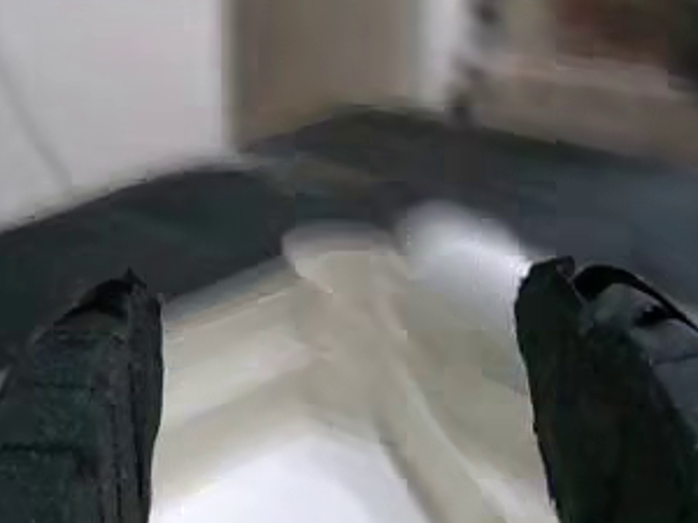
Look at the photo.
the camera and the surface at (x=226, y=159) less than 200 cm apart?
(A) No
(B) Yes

B

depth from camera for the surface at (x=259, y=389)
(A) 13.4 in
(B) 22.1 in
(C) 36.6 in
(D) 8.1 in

A

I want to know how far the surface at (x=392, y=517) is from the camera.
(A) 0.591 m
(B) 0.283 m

B

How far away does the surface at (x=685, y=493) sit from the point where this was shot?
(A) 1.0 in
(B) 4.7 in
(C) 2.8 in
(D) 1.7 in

C

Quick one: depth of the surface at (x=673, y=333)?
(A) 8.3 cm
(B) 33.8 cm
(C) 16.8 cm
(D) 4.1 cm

A

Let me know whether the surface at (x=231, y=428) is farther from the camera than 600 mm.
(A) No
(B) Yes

A

